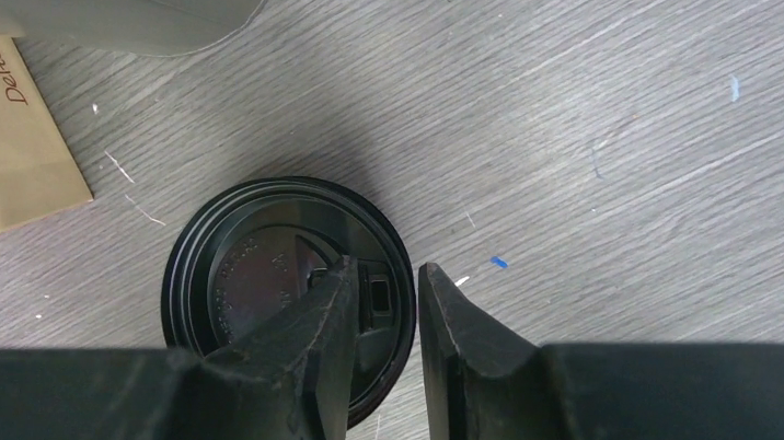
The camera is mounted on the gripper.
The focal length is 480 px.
How far should the hand move laterally to line up with the black round lid at pixel (267, 235)? Tell me briefly.
4.4 cm left, more or less.

How much does the wrist need to advance for the fingertips to be even with the black round lid at pixel (267, 235)? Tell me briefly.
That'd be 2.3 cm.

